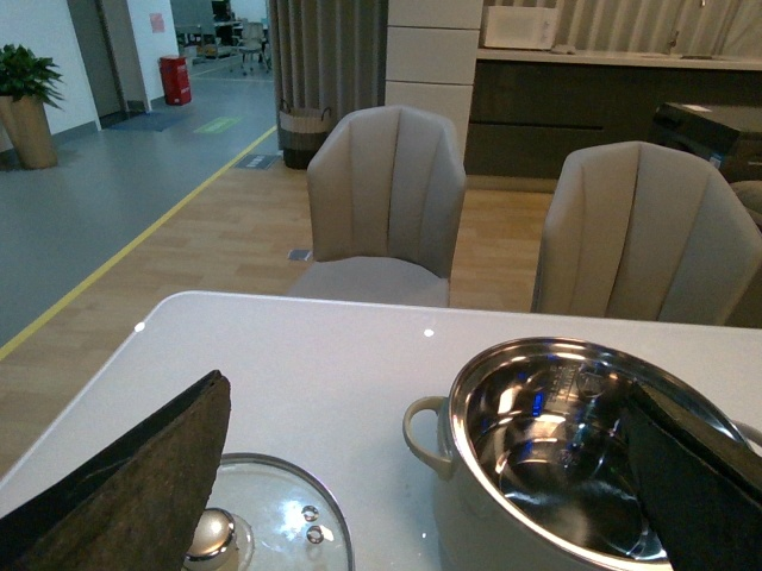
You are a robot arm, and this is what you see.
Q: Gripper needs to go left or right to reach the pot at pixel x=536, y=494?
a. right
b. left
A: a
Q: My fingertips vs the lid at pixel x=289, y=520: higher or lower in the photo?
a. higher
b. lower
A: a
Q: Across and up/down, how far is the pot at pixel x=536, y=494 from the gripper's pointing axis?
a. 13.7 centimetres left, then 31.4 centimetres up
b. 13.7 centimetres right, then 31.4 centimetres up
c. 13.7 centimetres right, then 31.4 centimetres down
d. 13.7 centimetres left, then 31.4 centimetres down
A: c
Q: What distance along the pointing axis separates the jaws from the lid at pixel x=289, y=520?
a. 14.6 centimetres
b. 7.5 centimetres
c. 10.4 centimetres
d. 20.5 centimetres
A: d
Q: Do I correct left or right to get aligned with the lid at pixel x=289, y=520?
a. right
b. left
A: b
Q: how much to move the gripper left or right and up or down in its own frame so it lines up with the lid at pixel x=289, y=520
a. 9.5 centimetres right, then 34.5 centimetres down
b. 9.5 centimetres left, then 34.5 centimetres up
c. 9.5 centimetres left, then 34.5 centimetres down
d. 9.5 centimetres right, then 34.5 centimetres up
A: c
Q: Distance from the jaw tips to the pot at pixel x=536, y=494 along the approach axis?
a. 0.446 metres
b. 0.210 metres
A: b
